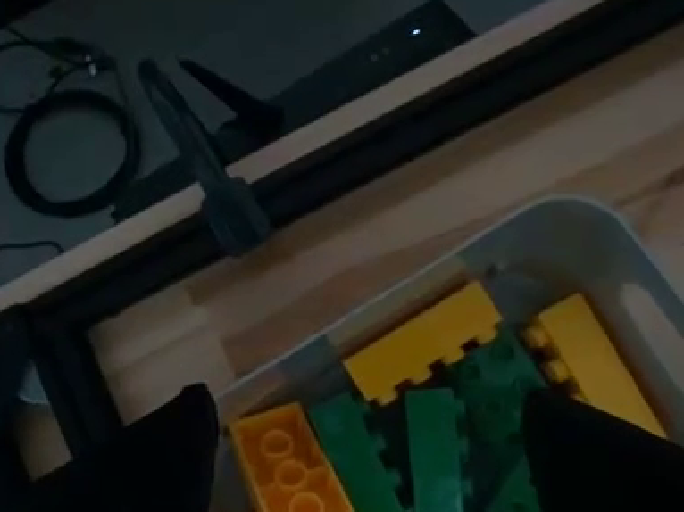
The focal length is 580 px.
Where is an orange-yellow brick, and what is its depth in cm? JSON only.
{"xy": [300, 500], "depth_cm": 22.0}
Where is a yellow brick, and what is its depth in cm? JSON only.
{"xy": [459, 320], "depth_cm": 23.1}
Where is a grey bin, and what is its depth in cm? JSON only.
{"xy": [563, 250], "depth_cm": 21.7}
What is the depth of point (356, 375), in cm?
23.3
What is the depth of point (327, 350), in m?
0.227
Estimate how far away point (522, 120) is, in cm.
27.5
